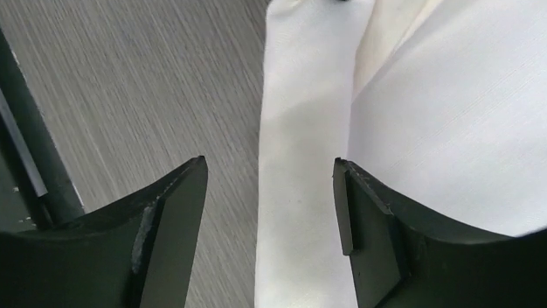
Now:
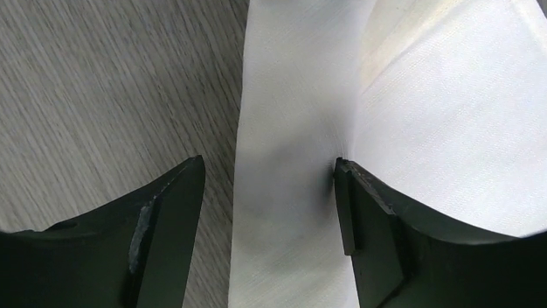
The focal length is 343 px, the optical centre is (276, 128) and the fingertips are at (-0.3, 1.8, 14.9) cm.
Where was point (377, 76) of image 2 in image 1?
[377, 72]
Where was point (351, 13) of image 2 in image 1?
[350, 18]
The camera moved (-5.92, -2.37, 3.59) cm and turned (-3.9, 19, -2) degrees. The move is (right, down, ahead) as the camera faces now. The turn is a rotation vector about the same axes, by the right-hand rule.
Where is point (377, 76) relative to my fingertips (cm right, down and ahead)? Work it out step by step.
Same point in image 1: (377, 72)
Lens distortion: small
Without the rotation = (377, 72) rotated by (3.9, -19, 2) degrees = (263, 52)
Parallax in x = 263 - 377 = -114 px
Pixels from centre = 263 - 276 = -13 px
Depth = (focal length * move right - pixels from centre * move ahead) / parallax = (343 * (-5.92) - (-13) * 3.59) / (-114) = (-2030.56 - (-46.67)) / (-114) = -1983.89 / (-114) = 17.4 cm
Right of the camera = (x - centre x) * depth / focal length = (377 - 276) * 17.4 / 343 = 5.1 cm
Down from the camera = (y - centre y) * depth / focal length = (76 - 128) * 17.4 / 343 = -2.6 cm
From the fingertips = (right, down, depth) - fingertips = (5.1, -2.6, 17.4) - (-0.3, 1.8, 14.9) = (5.4, -4.4, 2.5) cm
Between the fingers? no
